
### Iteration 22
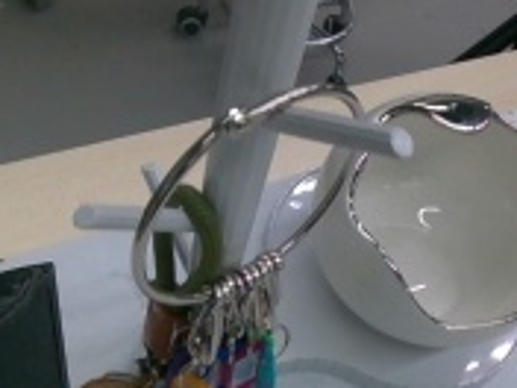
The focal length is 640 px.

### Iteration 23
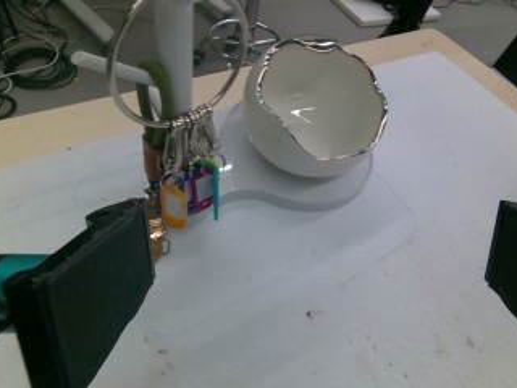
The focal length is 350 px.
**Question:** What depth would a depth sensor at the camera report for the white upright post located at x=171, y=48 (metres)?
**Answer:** 0.196 meters.

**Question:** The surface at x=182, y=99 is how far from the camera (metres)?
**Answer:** 0.222 meters.

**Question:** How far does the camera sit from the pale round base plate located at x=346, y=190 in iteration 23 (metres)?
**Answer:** 0.353 meters.

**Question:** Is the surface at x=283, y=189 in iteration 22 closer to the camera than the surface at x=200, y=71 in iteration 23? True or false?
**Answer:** True.

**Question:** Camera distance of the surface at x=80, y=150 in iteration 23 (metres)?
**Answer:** 0.343 meters.

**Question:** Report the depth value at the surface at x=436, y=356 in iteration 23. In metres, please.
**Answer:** 0.278 meters.

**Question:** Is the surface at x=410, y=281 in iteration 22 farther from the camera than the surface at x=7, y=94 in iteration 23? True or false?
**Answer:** False.

